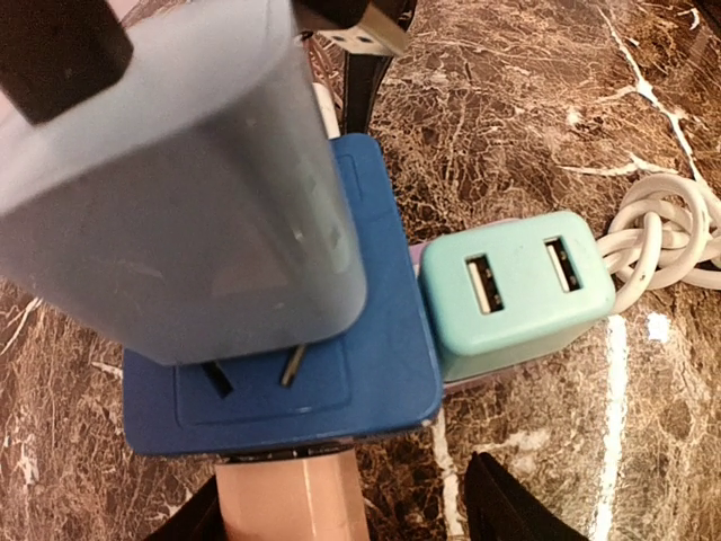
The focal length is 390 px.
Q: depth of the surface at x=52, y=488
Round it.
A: 6 inches from the camera.
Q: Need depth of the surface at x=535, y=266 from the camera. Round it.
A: It's about 3 inches away.
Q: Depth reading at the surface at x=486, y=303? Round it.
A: The camera is 3 inches from the surface at x=486, y=303.
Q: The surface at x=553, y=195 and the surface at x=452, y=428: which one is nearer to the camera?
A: The surface at x=452, y=428 is nearer.
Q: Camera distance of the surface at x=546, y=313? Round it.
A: The depth is 3 inches.
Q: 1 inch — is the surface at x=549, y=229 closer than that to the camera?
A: No.
